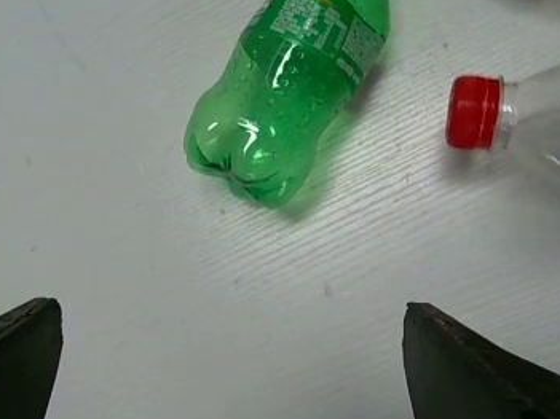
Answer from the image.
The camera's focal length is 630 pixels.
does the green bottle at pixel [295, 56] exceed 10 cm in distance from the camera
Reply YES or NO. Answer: YES
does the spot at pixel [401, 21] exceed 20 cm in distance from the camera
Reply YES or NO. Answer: YES
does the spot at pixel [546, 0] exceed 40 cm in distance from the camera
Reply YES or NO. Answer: NO
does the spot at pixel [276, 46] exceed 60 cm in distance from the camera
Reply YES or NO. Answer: NO
